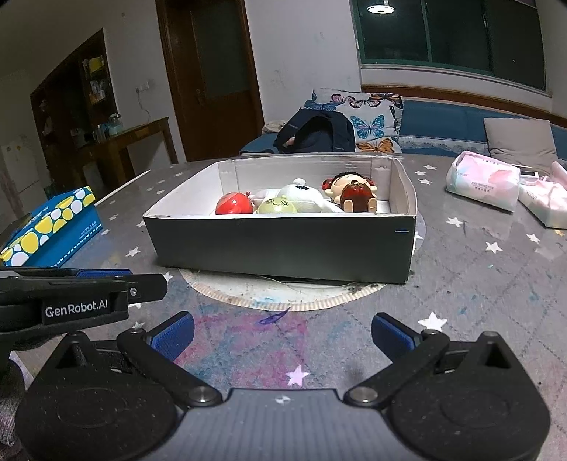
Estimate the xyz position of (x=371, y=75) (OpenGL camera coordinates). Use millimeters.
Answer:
(757, 1357, -2015)

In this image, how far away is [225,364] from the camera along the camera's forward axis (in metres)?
0.19

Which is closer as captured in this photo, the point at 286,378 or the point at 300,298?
the point at 286,378

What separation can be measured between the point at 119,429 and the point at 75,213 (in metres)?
0.49

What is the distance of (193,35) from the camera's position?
2037 millimetres

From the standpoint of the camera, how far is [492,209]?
327 mm

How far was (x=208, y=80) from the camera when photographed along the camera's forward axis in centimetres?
223.6

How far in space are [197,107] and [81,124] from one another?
222.1 cm

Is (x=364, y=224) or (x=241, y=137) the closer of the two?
(x=364, y=224)

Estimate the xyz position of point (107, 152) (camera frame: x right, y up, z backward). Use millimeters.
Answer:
(-1389, 638, -1789)

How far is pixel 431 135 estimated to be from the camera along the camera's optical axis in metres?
1.60

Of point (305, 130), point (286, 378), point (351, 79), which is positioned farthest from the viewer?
point (351, 79)

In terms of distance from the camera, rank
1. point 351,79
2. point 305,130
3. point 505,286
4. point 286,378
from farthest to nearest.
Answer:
point 351,79
point 305,130
point 505,286
point 286,378

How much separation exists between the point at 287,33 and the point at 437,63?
1421mm

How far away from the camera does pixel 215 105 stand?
2344 millimetres

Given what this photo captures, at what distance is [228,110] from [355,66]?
120.8 cm

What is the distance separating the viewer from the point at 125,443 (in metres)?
0.03

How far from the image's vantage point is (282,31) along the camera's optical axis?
5.514ft

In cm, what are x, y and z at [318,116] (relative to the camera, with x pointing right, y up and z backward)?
(17.0, 56.5, -126.6)

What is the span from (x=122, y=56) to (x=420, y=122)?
2.83m

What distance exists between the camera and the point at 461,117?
58.19 inches

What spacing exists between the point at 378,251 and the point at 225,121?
97.99 inches

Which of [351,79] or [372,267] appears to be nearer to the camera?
[372,267]
